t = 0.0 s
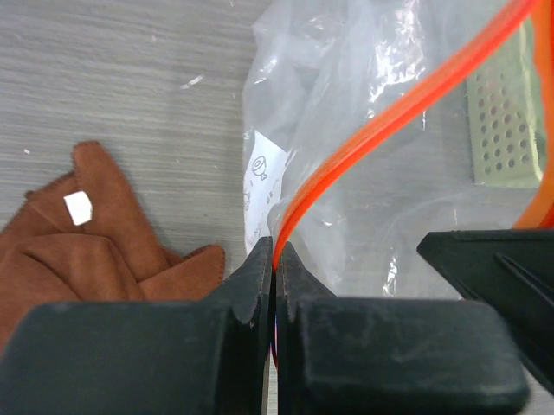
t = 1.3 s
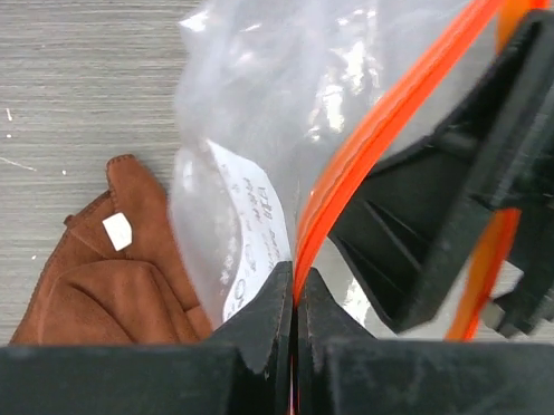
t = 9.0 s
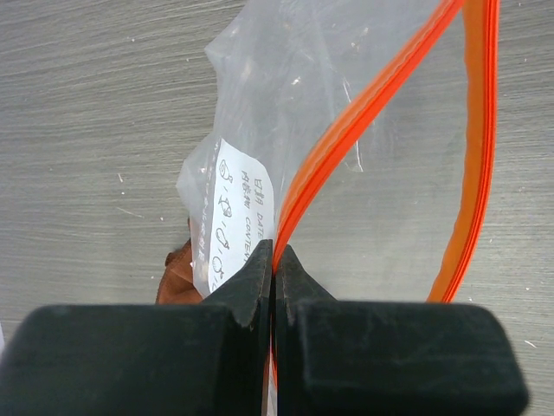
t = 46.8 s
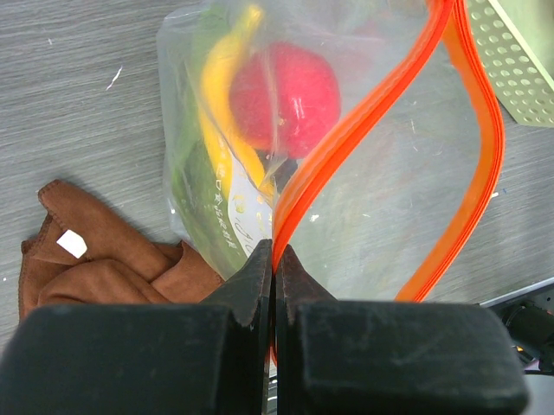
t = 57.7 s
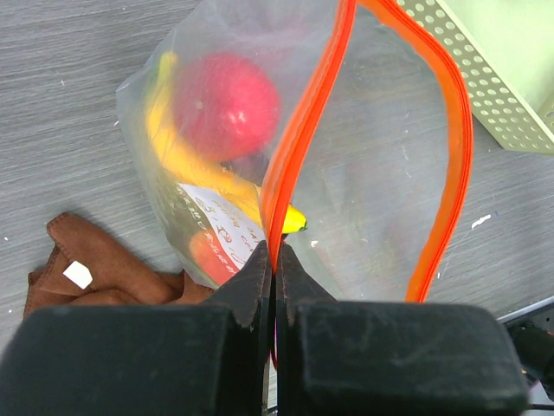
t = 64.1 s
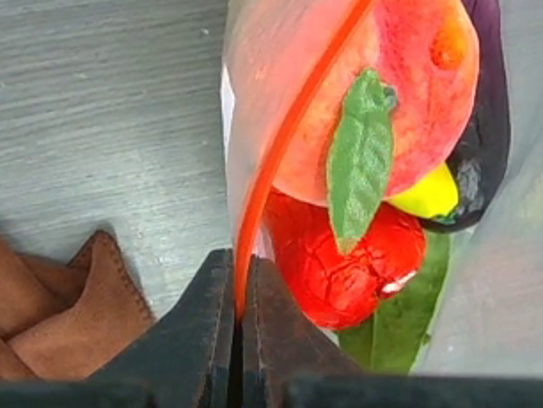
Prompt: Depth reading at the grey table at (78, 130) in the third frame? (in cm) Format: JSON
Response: {"answer_cm": 38.4}

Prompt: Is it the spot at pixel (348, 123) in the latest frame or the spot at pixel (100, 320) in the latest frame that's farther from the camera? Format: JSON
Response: {"answer": "spot at pixel (100, 320) in the latest frame"}

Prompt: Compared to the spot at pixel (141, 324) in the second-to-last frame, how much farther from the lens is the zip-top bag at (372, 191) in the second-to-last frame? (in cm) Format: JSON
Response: {"answer_cm": 36.9}

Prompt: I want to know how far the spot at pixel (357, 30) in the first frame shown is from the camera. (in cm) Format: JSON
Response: {"answer_cm": 35.7}

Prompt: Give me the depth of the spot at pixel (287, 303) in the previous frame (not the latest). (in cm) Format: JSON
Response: {"answer_cm": 8.1}

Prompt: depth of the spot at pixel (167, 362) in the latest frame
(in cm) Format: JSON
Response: {"answer_cm": 8.8}

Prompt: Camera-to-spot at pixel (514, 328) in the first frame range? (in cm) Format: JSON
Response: {"answer_cm": 13.6}

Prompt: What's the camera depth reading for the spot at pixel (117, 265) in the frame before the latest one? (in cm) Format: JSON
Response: {"answer_cm": 33.0}

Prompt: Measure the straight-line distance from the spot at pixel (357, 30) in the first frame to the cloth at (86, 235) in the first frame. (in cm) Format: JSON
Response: {"answer_cm": 33.0}

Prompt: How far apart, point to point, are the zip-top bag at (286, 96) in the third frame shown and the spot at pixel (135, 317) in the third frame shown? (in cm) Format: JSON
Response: {"answer_cm": 30.7}

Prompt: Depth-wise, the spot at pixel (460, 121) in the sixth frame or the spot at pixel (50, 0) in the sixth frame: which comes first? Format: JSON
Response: {"answer": "spot at pixel (460, 121) in the sixth frame"}

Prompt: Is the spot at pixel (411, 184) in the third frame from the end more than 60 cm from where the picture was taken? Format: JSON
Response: {"answer": false}

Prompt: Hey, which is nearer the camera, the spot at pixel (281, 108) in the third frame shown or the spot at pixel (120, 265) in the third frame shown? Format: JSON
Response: {"answer": "spot at pixel (281, 108) in the third frame shown"}

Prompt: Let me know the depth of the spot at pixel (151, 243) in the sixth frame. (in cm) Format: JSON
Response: {"answer_cm": 34.7}

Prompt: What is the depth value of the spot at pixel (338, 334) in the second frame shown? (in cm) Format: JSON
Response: {"answer_cm": 8.6}

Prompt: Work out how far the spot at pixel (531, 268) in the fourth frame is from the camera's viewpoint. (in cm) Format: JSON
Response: {"answer_cm": 48.4}

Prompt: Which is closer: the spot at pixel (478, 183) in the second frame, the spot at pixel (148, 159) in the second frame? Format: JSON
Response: {"answer": "spot at pixel (478, 183) in the second frame"}

